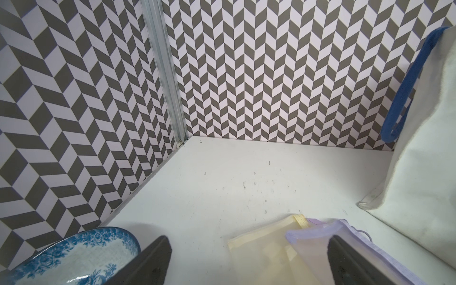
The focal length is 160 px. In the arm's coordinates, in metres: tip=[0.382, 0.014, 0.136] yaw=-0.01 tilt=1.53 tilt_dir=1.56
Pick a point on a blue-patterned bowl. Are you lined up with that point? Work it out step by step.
Blue-patterned bowl: pixel (73, 256)
Where the gripper would land if lowered straight down: below the image
Gap right in the image ≈ -0.186 m
Gap up in the image ≈ 0.045 m
Image right, in the arm's axes = (cos(yaw), sin(yaw)) = (cos(-0.01), sin(-0.01)) = (1.000, -0.010)
Image up, in the arm's axes = (-sin(yaw), cos(yaw)) = (0.010, 1.000)
Move = gap right · image right + gap up · image up = -0.186 · (1.000, -0.010) + 0.045 · (0.010, 1.000) = (-0.186, 0.047) m
Target = tip + move = (0.382, 0.014) + (-0.186, 0.047) = (0.196, 0.061) m
Length of the move = √((-0.186)² + 0.047²) = 0.192 m
Lined up (within 0.02 m)? 0.192 ≥ 0.02, so no
